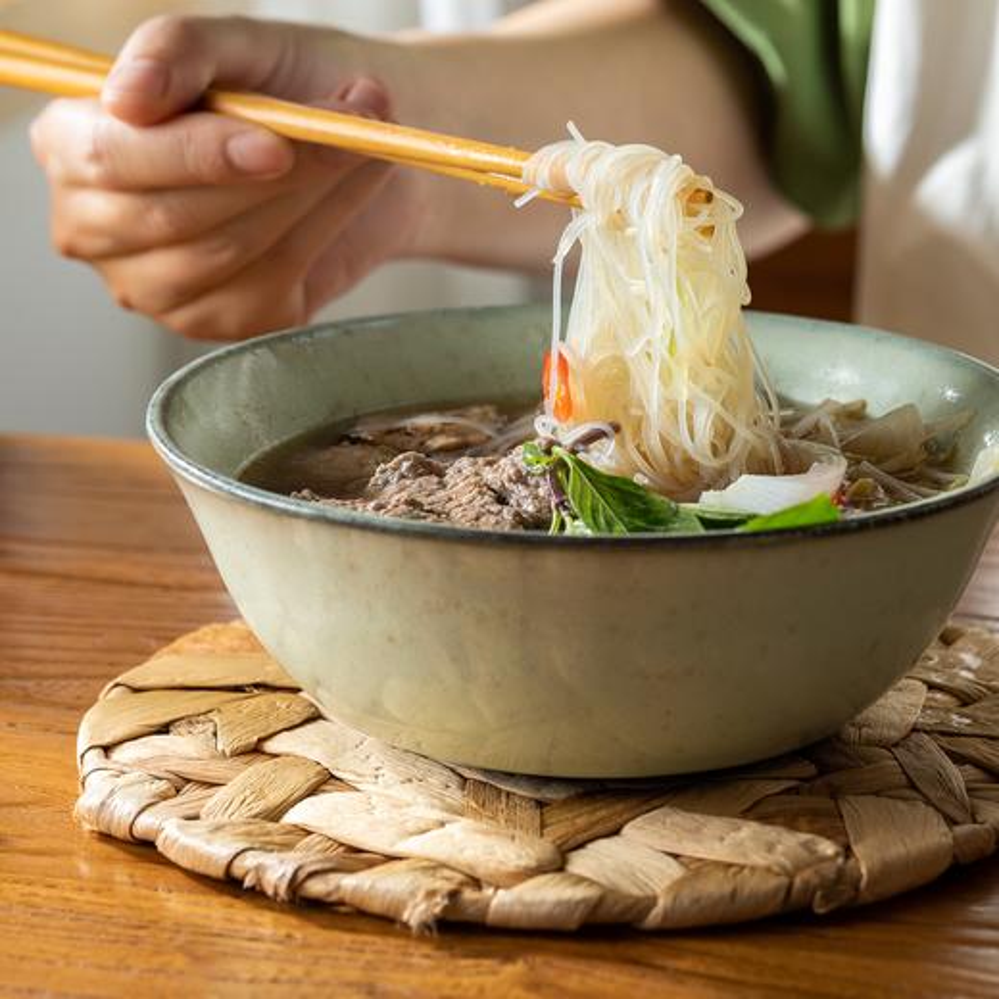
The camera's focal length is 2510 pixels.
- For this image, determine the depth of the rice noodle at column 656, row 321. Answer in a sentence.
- The depth is 24.2 inches.
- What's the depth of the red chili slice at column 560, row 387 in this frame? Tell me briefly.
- Close to 23.9 inches.
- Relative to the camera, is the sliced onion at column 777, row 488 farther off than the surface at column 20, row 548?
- no
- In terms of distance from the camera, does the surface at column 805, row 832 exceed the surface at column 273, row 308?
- no
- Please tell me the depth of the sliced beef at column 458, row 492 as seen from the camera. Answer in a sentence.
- That's 22.4 inches.
